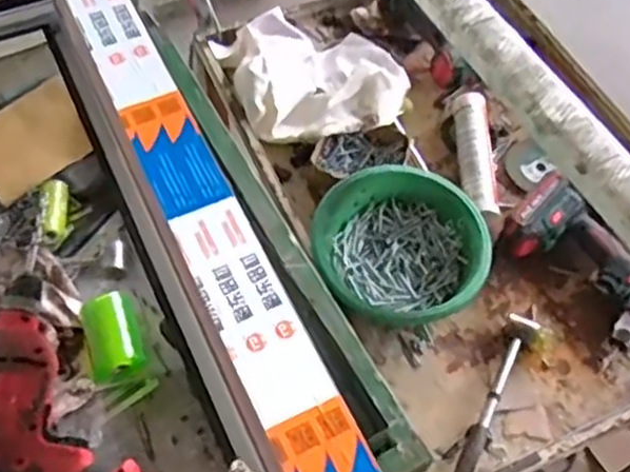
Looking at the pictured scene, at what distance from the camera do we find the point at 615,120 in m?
1.17

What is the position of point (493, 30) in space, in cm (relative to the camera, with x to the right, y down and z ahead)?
(22.3, -25.7, 93.2)

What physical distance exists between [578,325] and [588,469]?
1.139 ft

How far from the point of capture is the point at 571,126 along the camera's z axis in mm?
850

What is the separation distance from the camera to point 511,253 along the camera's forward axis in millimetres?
1015

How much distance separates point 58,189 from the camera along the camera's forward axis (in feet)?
3.09

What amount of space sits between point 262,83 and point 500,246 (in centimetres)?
43.0

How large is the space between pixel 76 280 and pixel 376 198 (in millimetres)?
414

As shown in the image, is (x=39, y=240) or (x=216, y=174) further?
(x=39, y=240)

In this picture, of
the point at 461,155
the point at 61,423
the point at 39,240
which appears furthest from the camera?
the point at 461,155

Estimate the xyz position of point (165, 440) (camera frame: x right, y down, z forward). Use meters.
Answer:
(-0.162, 0.222, 0.806)

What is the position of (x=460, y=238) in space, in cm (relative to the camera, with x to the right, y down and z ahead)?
(19.8, 0.4, 101.1)

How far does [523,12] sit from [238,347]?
92.0cm

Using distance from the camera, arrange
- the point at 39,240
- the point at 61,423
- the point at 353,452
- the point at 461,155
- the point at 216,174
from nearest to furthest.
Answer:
the point at 353,452
the point at 216,174
the point at 61,423
the point at 39,240
the point at 461,155

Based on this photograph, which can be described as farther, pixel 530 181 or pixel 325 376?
pixel 530 181

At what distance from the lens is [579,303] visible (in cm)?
104.0

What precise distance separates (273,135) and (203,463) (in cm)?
51.0

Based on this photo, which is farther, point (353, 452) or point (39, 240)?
point (39, 240)

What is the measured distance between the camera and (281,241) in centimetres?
90.0

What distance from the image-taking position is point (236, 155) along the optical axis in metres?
0.97

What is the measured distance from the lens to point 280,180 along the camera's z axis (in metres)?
1.10

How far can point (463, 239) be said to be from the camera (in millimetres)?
1006

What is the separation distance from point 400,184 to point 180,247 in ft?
1.45
